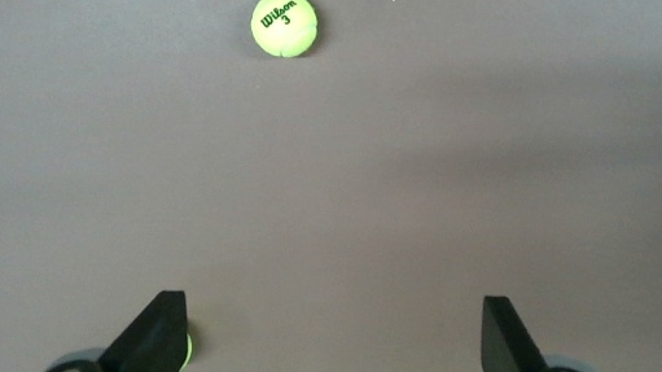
Tell me how much farther the gripper must advance to line up with the ball. [inches]

14.0

How far laterally do the gripper fingers have to travel to be aligned with the ball in inches?

2.8 to the left

The ball: how far above or below the gripper axis, as the wrist camera sees it in inches?

5.5 up

